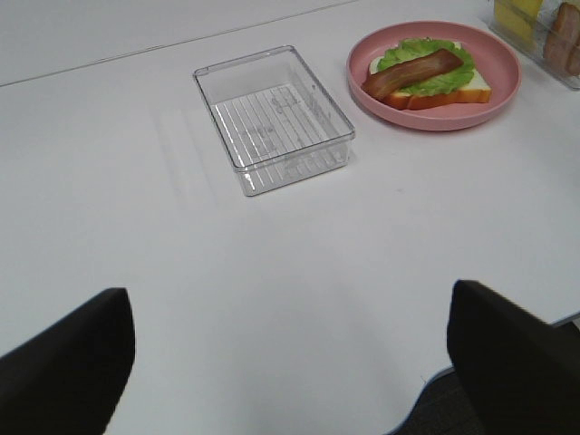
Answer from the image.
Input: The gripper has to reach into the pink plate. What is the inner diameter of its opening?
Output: 0.192 meters
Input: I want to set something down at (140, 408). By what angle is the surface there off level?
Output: 0°
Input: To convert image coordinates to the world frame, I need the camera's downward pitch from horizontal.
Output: 52°
